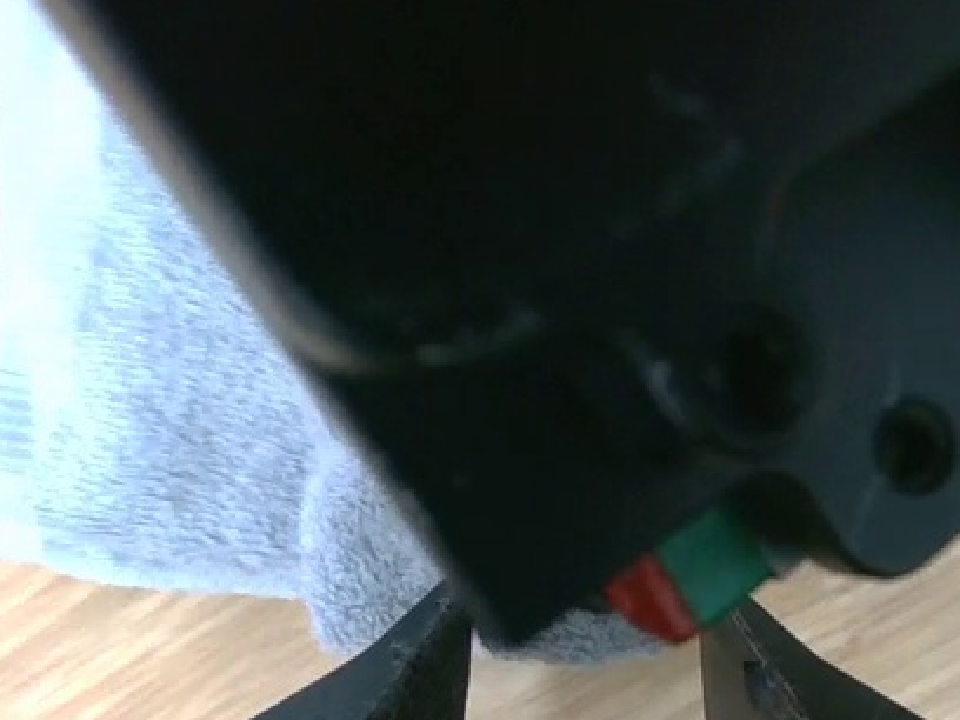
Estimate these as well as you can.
### am I lined up on the light grey towel at column 144, row 443 to within 4 centimetres
no

